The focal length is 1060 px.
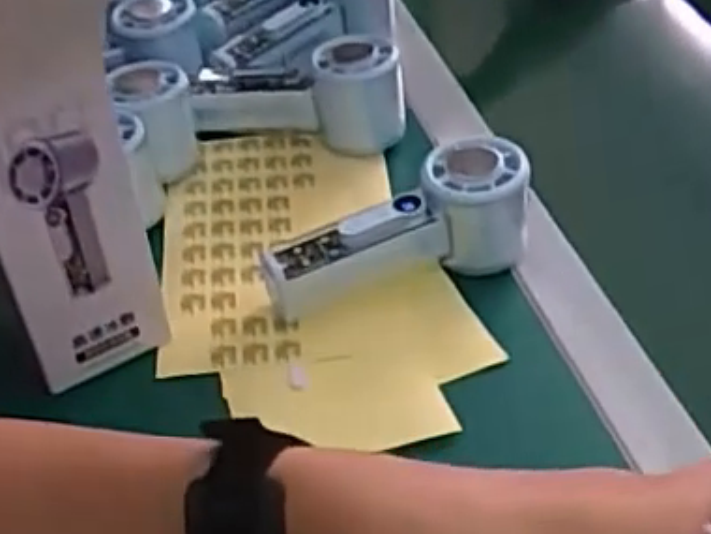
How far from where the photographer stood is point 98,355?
0.549 metres

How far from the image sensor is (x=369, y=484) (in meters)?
0.330

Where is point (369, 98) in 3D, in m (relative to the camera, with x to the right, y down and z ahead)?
(0.009, -0.104, 0.686)

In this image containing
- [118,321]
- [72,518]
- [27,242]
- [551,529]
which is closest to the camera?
[551,529]

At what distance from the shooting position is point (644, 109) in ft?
3.418

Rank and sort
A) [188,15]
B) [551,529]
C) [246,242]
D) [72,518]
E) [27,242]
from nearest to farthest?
[551,529] → [72,518] → [27,242] → [246,242] → [188,15]

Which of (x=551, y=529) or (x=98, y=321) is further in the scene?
(x=98, y=321)

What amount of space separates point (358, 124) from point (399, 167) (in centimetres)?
4.0

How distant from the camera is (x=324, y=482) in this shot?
334 millimetres

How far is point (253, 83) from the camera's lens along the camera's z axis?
69.6 cm

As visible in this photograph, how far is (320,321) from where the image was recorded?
0.575 meters

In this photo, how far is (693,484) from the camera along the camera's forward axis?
1.103 ft

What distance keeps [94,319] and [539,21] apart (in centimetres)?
63.6

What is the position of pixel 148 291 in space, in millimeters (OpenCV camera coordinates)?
(-106, 14, 549)

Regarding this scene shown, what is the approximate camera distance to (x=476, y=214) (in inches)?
22.70

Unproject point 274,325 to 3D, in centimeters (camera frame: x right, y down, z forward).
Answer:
(-4.4, 3.2, 57.4)

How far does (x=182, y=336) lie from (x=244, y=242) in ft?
0.259

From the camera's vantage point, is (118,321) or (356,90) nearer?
(118,321)

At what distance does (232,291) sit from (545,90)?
57.6 cm

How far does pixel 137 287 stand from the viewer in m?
0.543

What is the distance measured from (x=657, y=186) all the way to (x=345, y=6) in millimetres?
455

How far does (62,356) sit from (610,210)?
29.18 inches

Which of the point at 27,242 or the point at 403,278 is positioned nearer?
the point at 27,242
